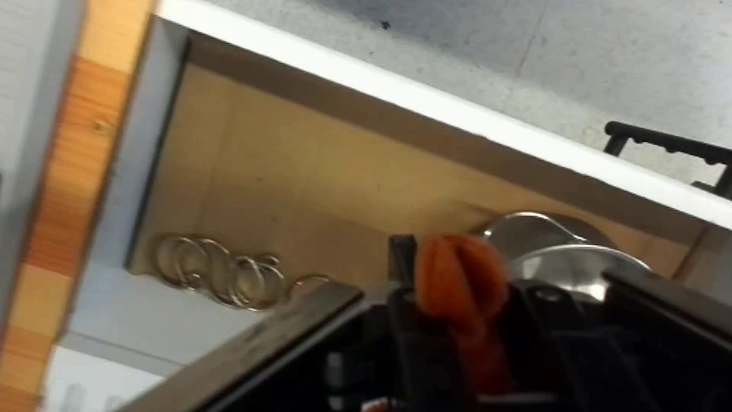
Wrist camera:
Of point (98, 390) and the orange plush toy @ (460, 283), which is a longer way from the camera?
point (98, 390)
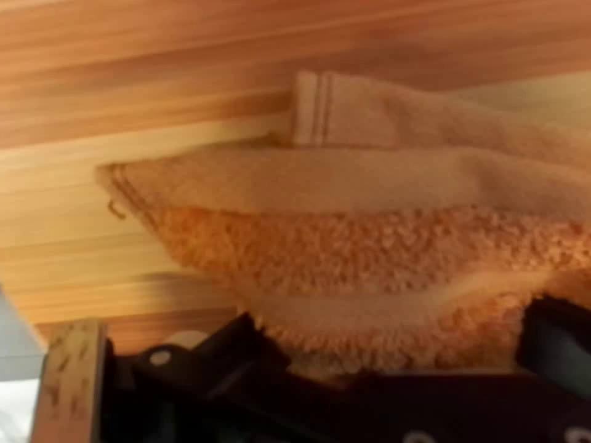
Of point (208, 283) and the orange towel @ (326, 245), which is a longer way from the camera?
point (208, 283)
